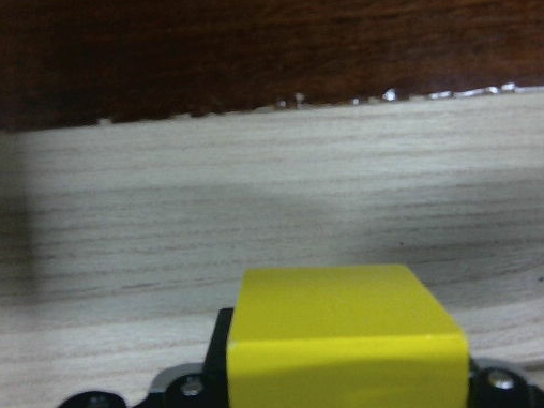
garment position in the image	No garment visible.
block in frame	Yes.
